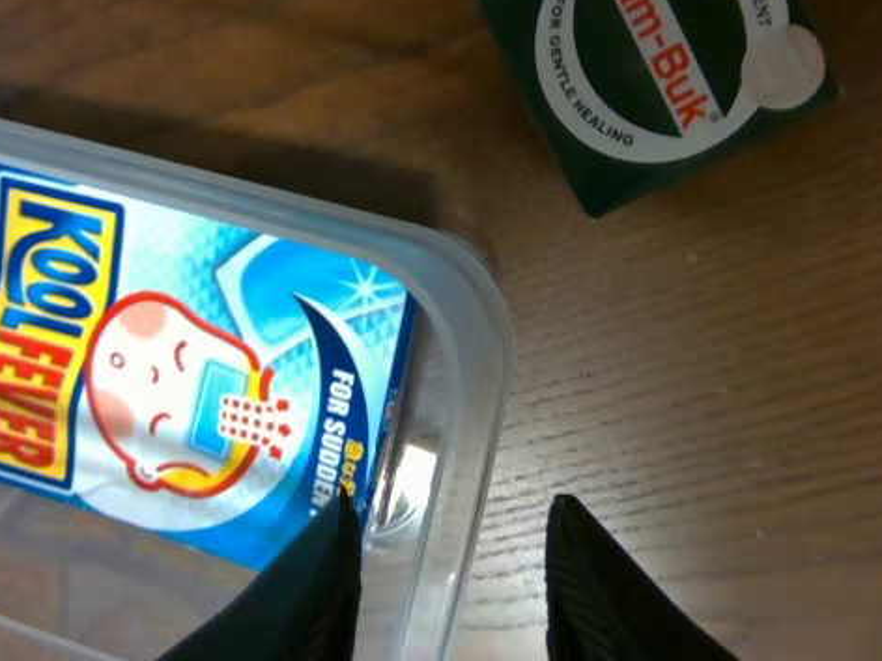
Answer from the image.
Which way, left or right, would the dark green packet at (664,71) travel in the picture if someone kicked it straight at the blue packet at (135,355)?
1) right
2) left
2
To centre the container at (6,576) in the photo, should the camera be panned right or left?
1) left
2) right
1
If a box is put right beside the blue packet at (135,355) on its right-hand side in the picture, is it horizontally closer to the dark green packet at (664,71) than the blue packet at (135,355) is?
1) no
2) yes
2
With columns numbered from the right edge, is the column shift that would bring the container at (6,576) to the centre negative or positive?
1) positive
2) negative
2
